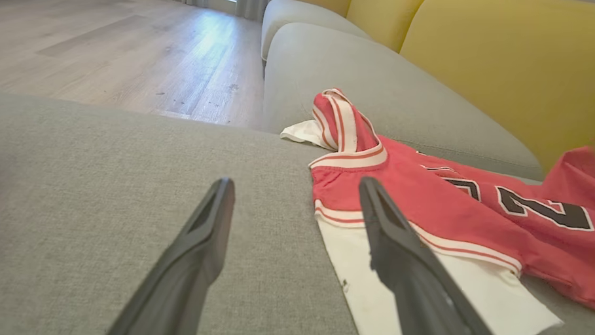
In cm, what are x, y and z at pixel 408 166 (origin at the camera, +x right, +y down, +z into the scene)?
(11.1, -0.1, 32.1)

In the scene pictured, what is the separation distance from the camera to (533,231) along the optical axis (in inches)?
11.24

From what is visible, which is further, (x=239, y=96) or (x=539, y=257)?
(x=239, y=96)

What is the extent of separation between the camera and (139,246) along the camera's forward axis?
0.188 m

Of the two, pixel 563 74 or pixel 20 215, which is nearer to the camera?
pixel 20 215

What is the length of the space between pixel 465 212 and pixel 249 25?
10.009 feet

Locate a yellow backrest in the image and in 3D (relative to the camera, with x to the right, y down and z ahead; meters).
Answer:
[563,56], at (0.611, -0.256, 0.714)

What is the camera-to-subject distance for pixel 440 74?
1180 mm

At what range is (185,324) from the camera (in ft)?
0.218

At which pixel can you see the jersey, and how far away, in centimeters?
[465, 206], 26.0 centimeters

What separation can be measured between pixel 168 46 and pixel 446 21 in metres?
1.437

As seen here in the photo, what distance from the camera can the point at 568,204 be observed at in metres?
0.298

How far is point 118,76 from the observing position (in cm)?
128.8

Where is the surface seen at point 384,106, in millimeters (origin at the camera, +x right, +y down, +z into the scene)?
(171, -120, 629)

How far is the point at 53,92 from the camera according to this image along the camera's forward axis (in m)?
1.048

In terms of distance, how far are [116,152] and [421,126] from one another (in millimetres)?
524

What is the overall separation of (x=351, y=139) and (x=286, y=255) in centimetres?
19.4

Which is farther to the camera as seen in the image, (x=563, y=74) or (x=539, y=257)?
(x=563, y=74)

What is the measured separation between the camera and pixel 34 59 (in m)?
1.225
